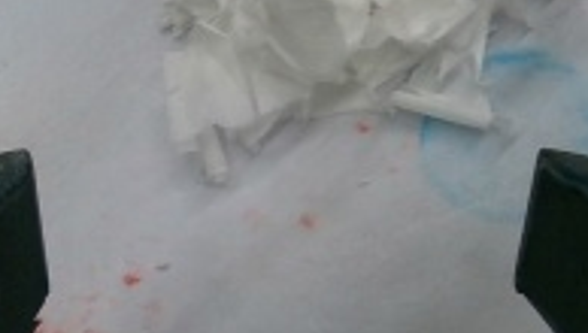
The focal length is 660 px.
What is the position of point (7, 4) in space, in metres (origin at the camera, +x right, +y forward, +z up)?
(-0.106, 0.243, 0.060)

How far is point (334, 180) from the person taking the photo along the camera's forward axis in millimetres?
161

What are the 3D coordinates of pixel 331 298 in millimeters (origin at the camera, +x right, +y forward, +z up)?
(8, 143, -29)

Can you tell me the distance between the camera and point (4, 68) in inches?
8.70

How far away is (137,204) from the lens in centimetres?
17.2

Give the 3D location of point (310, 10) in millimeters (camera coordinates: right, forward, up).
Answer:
(3, 155, 35)

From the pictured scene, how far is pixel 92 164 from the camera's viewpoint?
0.18 m

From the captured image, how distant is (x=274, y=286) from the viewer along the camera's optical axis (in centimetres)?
14.8

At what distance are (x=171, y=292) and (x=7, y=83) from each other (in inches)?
4.21

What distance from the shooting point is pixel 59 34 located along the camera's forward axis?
0.733 feet

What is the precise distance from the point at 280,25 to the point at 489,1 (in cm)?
5.3

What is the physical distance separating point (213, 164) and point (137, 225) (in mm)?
25

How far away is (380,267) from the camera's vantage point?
0.14 meters

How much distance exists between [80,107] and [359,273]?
10.5 cm

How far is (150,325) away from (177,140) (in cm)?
4.9

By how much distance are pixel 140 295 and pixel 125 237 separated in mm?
18

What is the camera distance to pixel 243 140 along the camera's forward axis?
0.553 ft

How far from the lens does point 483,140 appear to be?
0.518 feet
